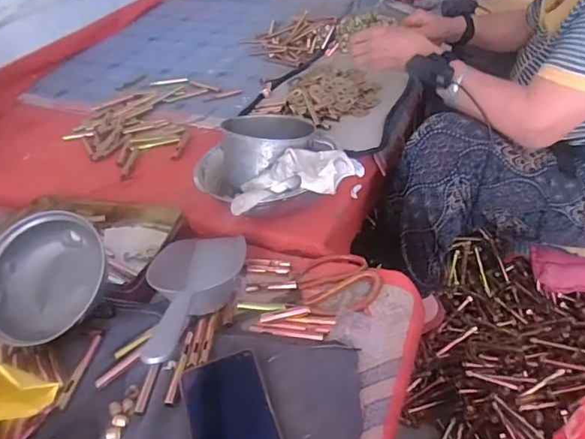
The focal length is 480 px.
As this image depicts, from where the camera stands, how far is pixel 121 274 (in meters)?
0.629

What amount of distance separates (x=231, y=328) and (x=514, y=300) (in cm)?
70.0

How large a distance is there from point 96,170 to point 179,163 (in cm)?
14.0

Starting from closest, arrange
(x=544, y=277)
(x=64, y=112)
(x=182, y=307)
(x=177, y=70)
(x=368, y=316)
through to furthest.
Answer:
(x=182, y=307) → (x=368, y=316) → (x=544, y=277) → (x=64, y=112) → (x=177, y=70)

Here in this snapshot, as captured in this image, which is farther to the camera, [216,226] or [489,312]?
[489,312]

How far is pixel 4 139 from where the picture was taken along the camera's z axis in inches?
36.20

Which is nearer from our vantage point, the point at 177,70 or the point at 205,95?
the point at 205,95

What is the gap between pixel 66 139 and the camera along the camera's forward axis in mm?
893

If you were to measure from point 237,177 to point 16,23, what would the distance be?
80.7 centimetres

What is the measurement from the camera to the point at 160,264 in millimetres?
568

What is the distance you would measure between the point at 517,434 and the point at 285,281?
0.532 meters

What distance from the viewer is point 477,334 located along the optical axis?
94.4 centimetres

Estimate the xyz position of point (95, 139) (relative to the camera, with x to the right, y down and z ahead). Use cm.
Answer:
(-35.7, -14.6, 87.1)

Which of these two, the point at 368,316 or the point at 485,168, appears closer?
the point at 368,316

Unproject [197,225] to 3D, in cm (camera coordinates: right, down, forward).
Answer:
(-13.6, 0.9, 68.8)

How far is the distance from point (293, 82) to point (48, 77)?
58.5cm

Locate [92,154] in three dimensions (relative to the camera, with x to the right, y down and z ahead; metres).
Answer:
(-0.346, -0.112, 0.832)

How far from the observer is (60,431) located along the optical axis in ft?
1.498

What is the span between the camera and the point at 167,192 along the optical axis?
0.744m

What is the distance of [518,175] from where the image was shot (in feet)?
2.371

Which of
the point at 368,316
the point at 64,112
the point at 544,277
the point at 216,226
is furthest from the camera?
the point at 64,112

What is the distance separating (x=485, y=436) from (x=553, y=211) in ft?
1.352

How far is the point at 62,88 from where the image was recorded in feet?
3.508
